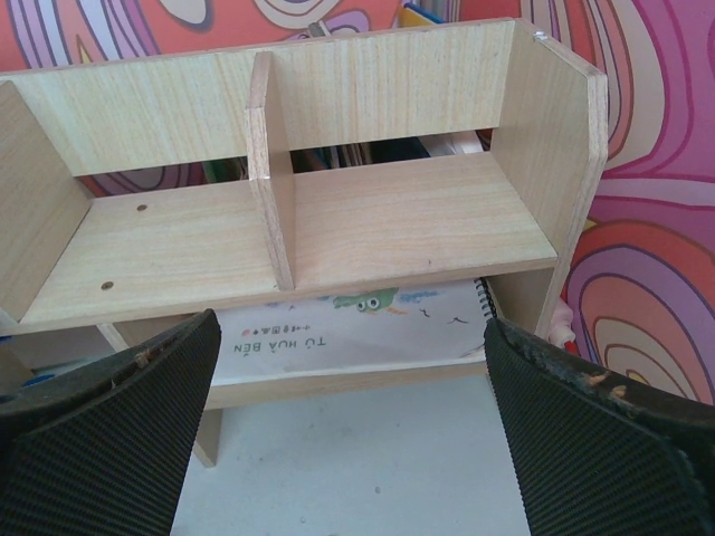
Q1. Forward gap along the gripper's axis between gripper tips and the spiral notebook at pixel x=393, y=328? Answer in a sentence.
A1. In the pointing direction, the distance still to close between the jaws and the spiral notebook at pixel x=393, y=328 is 5.4 in.

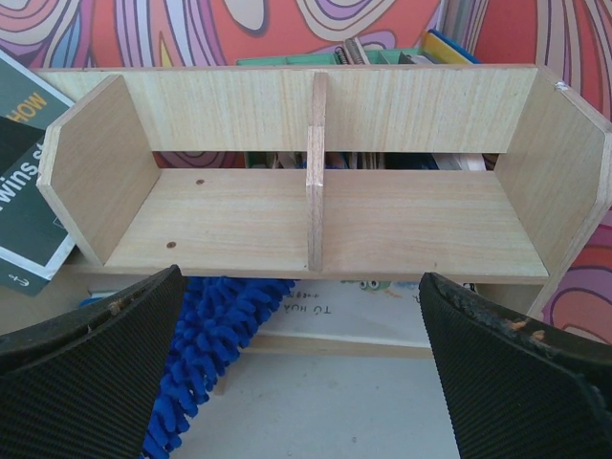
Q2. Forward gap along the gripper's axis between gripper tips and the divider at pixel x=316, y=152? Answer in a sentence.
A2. In the pointing direction, the distance still to close between the jaws and the divider at pixel x=316, y=152 is 4.8 in.

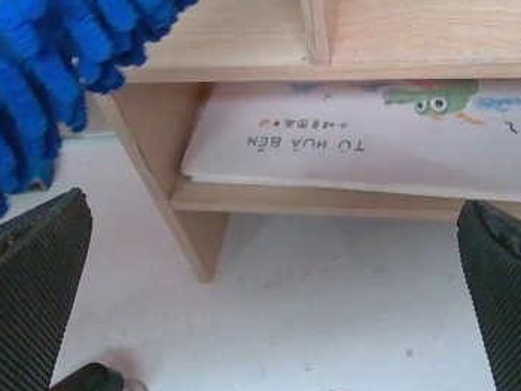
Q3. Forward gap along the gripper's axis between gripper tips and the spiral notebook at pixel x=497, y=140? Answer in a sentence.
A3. In the pointing direction, the distance still to close between the jaws and the spiral notebook at pixel x=497, y=140 is 6.3 in.

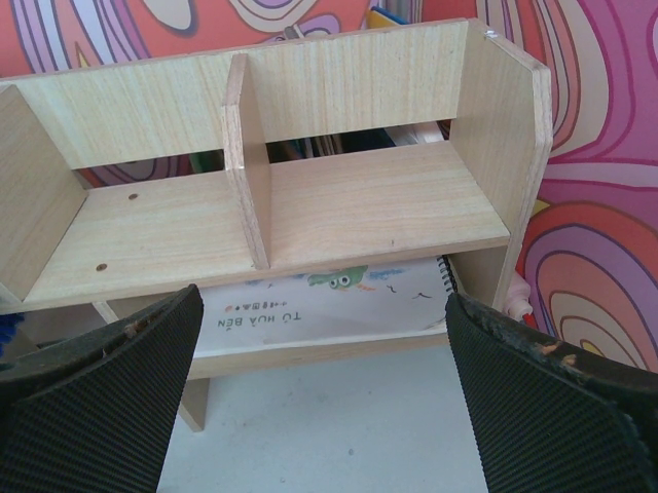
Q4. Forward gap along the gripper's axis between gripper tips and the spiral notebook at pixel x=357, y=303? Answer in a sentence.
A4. In the pointing direction, the distance still to close between the jaws and the spiral notebook at pixel x=357, y=303 is 5.4 in.

